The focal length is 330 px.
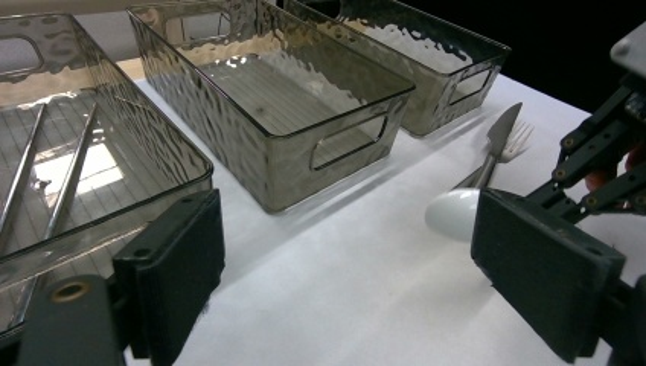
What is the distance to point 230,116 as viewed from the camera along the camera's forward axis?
0.242 m

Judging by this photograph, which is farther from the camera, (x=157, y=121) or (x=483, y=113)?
(x=483, y=113)

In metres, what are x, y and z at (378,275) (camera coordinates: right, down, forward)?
(0.039, 0.065, 0.235)

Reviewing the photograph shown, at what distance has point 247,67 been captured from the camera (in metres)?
0.429

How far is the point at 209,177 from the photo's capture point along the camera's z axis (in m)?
0.179

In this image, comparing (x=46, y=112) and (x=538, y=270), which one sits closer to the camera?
(x=538, y=270)

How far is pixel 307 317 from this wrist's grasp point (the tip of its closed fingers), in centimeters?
12.2

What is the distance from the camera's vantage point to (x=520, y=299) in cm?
7.7

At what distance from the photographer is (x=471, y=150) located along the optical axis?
0.365 meters

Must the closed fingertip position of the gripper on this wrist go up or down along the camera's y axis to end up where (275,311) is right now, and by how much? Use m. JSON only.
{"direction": "down", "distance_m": 0.073}

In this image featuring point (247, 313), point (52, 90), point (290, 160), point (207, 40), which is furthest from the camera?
point (207, 40)

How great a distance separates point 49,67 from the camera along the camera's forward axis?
31.4 centimetres

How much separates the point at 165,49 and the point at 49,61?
0.393ft

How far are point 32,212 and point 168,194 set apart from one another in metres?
0.144

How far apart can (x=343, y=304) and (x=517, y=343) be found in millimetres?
115

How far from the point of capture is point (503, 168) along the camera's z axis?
34.8 cm

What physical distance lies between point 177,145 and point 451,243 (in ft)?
0.709

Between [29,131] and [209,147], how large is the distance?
0.155 meters

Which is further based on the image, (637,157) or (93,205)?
(93,205)

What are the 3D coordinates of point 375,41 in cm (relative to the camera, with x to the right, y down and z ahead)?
(5.7, -15.3, 35.7)

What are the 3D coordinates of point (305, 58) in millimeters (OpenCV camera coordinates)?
(-21, -146, 386)

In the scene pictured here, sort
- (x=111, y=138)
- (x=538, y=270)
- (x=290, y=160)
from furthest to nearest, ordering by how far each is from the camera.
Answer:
(x=111, y=138) > (x=290, y=160) > (x=538, y=270)

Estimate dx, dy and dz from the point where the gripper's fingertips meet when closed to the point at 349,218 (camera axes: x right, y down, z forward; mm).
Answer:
(12, 21, 157)

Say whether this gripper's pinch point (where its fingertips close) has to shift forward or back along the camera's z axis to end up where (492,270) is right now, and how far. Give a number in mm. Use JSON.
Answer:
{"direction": "back", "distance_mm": 28}

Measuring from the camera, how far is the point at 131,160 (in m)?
0.279

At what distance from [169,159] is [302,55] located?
0.218m

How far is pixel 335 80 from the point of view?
14.18 inches
